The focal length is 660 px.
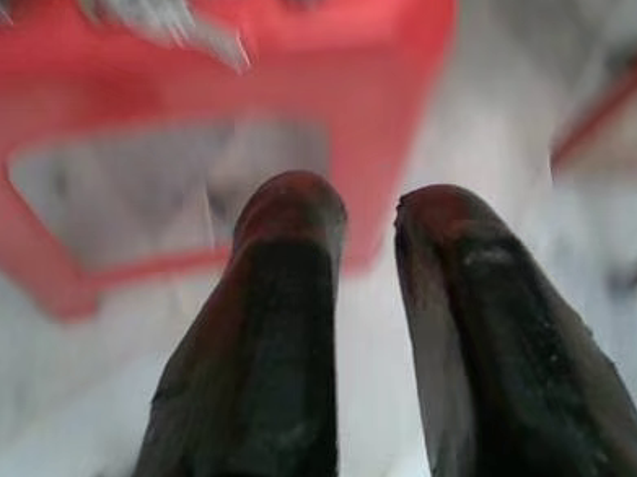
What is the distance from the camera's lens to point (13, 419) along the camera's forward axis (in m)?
0.634

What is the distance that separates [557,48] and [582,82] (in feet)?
0.171

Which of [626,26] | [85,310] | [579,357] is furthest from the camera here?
[626,26]

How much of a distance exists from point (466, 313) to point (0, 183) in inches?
11.56

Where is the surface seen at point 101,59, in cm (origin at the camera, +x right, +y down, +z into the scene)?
(-7.8, -6.5, 23.5)

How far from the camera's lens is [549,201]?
74.0 centimetres

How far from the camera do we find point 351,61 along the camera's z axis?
255 mm

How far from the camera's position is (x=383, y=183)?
1.385 ft

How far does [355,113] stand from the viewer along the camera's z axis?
30.1cm

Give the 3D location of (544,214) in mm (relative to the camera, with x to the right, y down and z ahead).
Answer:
(254, -28, 735)

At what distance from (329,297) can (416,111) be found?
0.267 metres

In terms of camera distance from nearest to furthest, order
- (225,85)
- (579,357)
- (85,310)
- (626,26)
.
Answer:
(579,357)
(225,85)
(85,310)
(626,26)

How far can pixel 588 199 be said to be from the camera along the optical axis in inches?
29.41

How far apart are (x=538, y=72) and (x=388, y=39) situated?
596 millimetres

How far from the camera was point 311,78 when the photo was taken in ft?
0.854

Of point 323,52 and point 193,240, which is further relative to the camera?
point 193,240

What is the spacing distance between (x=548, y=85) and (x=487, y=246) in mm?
781

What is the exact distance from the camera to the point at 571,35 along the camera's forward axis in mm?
794

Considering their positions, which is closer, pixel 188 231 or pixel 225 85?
pixel 225 85

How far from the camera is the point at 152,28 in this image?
0.774 ft

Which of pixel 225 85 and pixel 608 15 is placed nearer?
pixel 225 85

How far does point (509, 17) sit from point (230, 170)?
40.1 cm

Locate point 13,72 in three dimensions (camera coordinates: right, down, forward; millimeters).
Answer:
(-109, -59, 234)
